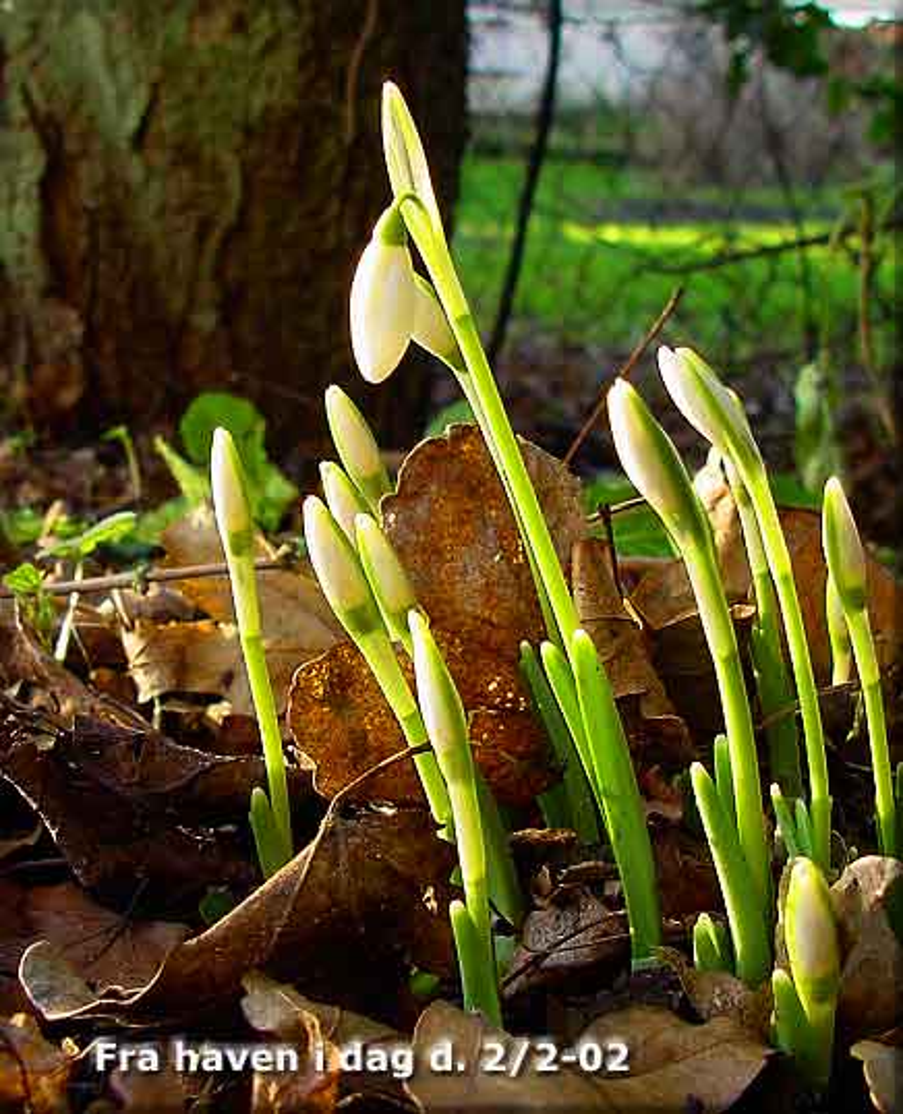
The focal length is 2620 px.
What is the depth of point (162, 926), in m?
0.443
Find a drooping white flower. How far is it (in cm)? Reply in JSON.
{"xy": [384, 301], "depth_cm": 39.3}
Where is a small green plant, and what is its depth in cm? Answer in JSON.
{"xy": [462, 353], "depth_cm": 40.8}
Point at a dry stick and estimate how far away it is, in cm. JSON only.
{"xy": [626, 371], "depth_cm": 45.5}
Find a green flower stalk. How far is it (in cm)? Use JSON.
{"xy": [471, 353], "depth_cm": 39.0}
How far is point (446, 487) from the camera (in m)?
0.465
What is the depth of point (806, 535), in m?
0.500
